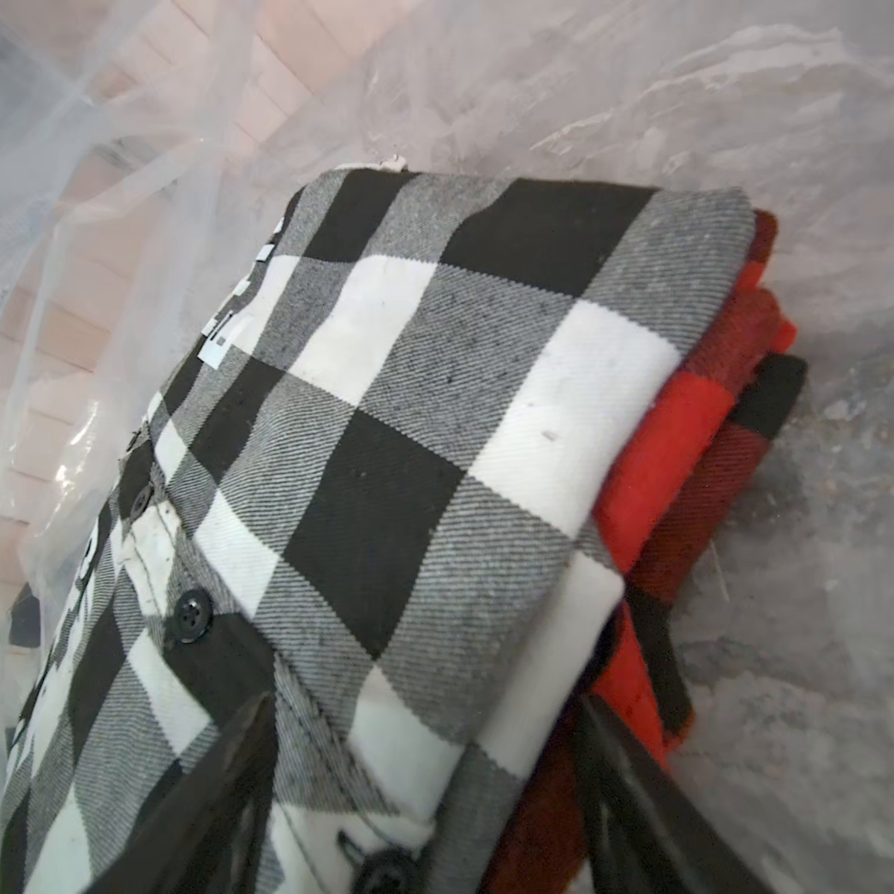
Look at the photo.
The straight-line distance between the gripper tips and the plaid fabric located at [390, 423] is 0.062 metres.
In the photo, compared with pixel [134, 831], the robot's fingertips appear higher.
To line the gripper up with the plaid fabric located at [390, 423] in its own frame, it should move 0.011 metres to the left and 0.037 metres up.
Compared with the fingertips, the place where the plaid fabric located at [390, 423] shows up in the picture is higher.
